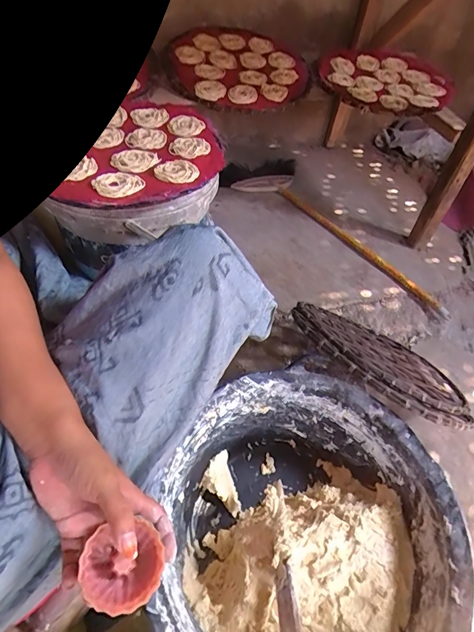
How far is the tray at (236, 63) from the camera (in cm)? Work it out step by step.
Opposite edges: (162, 62), (310, 75)
True size ≈ 38.3 cm
Size in pixels = sqrt((310 - 162)^2 + (75 - 62)^2) = 149 px
Focal length ≈ 370 px
Distance from the camera = focal length * true size / size in pixels = 370 * 38.3 / 149 = 95.1 cm
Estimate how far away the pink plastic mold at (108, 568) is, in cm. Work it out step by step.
Opposite edges: (135, 517), (135, 611)
True size ≈ 7.4 cm
Size in pixels = 611 - 517 = 94 px
Distance from the camera = focal length * true size / size in pixels = 370 * 7.4 / 94 = 29.1 cm
